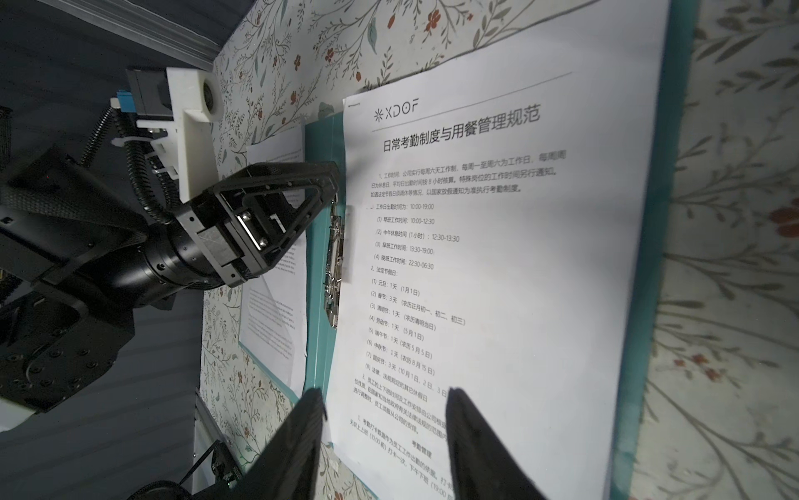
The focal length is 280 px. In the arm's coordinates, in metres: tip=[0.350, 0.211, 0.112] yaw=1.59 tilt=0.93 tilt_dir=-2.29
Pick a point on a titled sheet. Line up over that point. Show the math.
Titled sheet: at (497, 150)
Going straight down, the gripper lands at: (497, 348)
Error right in the picture ≈ 0.007 m
Error up in the picture ≈ 0.108 m
Picture right, in the arm's axes = (cos(yaw), sin(yaw)) = (cos(1.59), sin(1.59)) = (-0.019, 1.000)
Picture up, in the arm's axes = (-sin(yaw), cos(yaw)) = (-1.000, -0.019)
Move = error right × picture right + error up × picture up = 0.007 × (-0.019, 1.000) + 0.108 × (-1.000, -0.019) = (-0.108, 0.005) m
Goal = tip + move = (0.350, 0.211) + (-0.108, 0.005) = (0.242, 0.216) m
Distance to move = √((-0.108)² + 0.005²) = 0.108 m
Lined up to begin with (within 0.02 m)? 0.108 ≥ 0.02, so no
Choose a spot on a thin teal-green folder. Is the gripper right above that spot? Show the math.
Thin teal-green folder: at (326, 131)
Going straight down, the gripper lands at: (497, 348)
Error right in the picture ≈ -0.174 m
Error up in the picture ≈ 0.184 m
Picture right, in the arm's axes = (cos(yaw), sin(yaw)) = (cos(1.59), sin(1.59)) = (-0.019, 1.000)
Picture up, in the arm's axes = (-sin(yaw), cos(yaw)) = (-1.000, -0.019)
Move = error right × picture right + error up × picture up = -0.174 × (-0.019, 1.000) + 0.184 × (-1.000, -0.019) = (-0.181, -0.177) m
Goal = tip + move = (0.350, 0.211) + (-0.181, -0.177) = (0.169, 0.034) m
Distance to move = √((-0.181)² + (-0.177)²) = 0.253 m
Lined up (within 0.02 m)? 0.253 ≥ 0.02, so no
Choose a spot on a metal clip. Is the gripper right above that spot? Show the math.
Metal clip: at (337, 221)
Going straight down, the gripper lands at: (497, 348)
Error right in the picture ≈ -0.148 m
Error up in the picture ≈ 0.089 m
Picture right, in the arm's axes = (cos(yaw), sin(yaw)) = (cos(1.59), sin(1.59)) = (-0.019, 1.000)
Picture up, in the arm's axes = (-sin(yaw), cos(yaw)) = (-1.000, -0.019)
Move = error right × picture right + error up × picture up = -0.148 × (-0.019, 1.000) + 0.089 × (-1.000, -0.019) = (-0.086, -0.150) m
Goal = tip + move = (0.350, 0.211) + (-0.086, -0.150) = (0.264, 0.061) m
Distance to move = √((-0.086)² + (-0.150)²) = 0.173 m
Lined up (within 0.02 m)? 0.173 ≥ 0.02, so no
